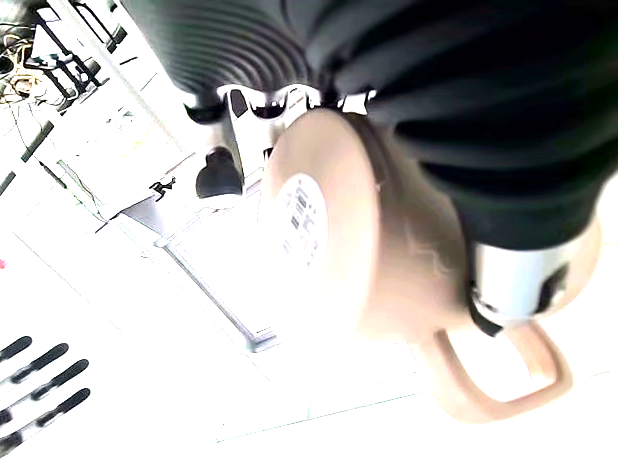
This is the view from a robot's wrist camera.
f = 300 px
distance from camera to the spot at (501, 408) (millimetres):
93
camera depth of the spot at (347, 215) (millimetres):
81
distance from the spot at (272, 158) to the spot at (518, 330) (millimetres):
106
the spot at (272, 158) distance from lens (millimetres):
110
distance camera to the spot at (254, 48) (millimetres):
79
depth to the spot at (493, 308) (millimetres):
83
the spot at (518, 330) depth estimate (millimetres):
105
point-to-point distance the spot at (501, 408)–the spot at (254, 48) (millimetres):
125
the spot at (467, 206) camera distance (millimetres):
64
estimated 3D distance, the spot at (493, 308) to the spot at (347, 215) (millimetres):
48
